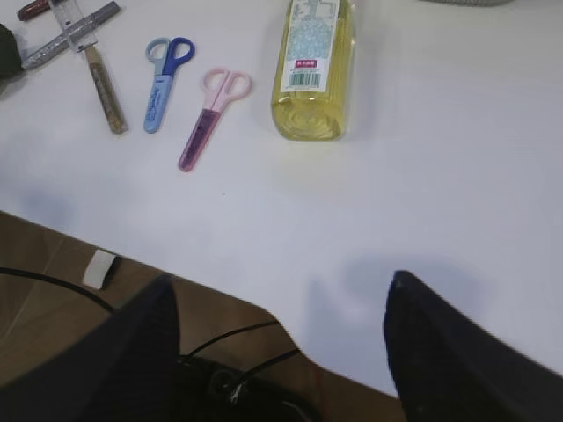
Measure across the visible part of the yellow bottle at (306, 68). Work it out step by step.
Physical span ≈ 6.2 cm
Endpoints: (278, 65), (349, 73)
Span in the image = √((349 - 278)² + (73 - 65)²) = 71 px
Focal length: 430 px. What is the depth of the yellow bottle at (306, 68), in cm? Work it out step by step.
Depth = focal length · physical span / span in the image = 430 · 6.2 / 71 = 37.5 cm
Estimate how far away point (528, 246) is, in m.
0.322
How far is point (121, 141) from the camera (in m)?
0.434
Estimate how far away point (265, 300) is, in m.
0.339
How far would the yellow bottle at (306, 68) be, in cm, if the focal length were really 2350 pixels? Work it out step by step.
Depth = focal length · physical span / span in the image = 2350 · 6.2 / 71 = 205.2 cm
